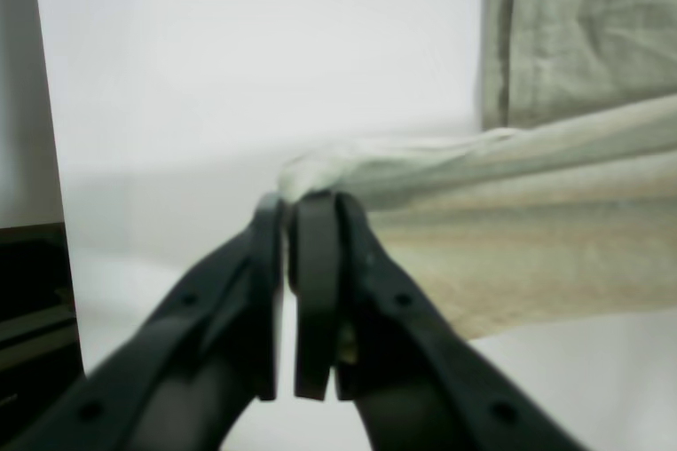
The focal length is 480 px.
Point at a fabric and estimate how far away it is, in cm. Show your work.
Position in the image: (584, 195)
Edges: (570, 119), (592, 314)
Span in pixels = √((592 − 570)² + (314 − 119)²) = 196 px
Real span ≈ 7.9 cm
Distance = focal length × real span / span in pixels = 480 × 7.9 / 196 = 19.3 cm
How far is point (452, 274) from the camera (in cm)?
19.8
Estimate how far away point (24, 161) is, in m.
0.47
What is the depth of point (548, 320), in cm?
20.1
